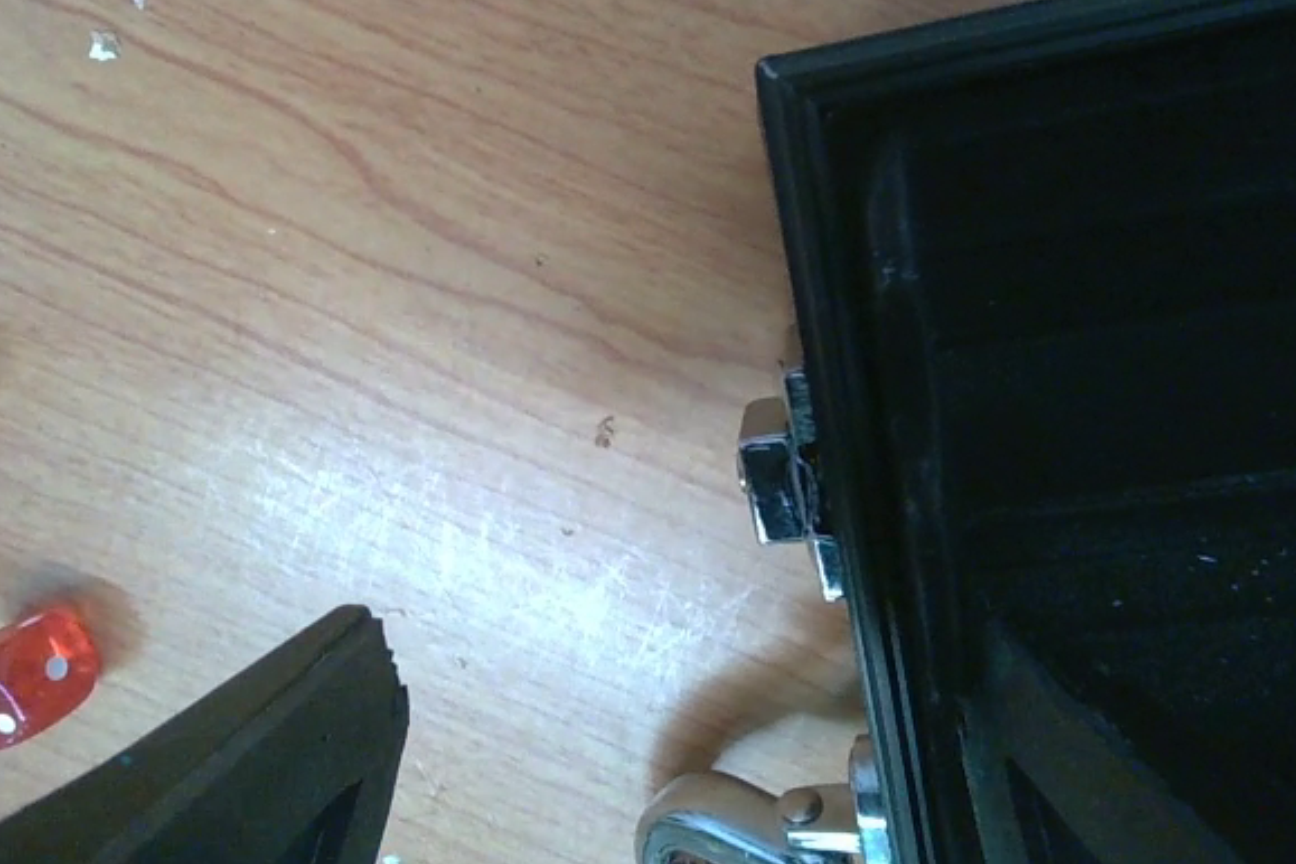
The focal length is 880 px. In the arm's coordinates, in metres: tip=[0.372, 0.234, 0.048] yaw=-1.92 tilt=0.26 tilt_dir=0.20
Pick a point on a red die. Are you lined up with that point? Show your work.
Red die: pixel (23, 677)
Spot straight below the gripper: (712, 514)
Gap right in the image ≈ -0.109 m
Gap up in the image ≈ -0.029 m
Image right, in the arm's axes = (cos(yaw), sin(yaw)) = (cos(-1.92), sin(-1.92)) = (-0.342, -0.940)
Image up, in the arm's axes = (-sin(yaw), cos(yaw)) = (0.940, -0.342)
Move = gap right × image right + gap up × image up = -0.109 × (-0.342, -0.940) + (-0.029) × (0.940, -0.342) = (0.010, 0.112) m
New position = tip + move = (0.372, 0.234) + (0.010, 0.112) = (0.382, 0.346) m
Distance to move = √(0.010² + 0.112²) = 0.112 m
Lined up (within 0.02 m)? 0.112 ≥ 0.02, so no
